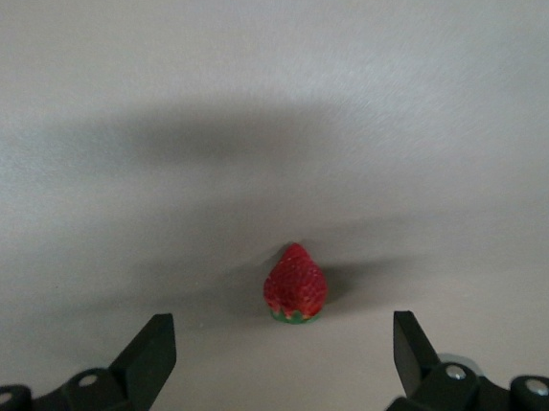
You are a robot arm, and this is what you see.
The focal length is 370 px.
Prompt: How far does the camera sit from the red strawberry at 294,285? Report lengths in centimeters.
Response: 18.0 cm

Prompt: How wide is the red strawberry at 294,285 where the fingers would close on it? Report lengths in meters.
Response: 0.030 m

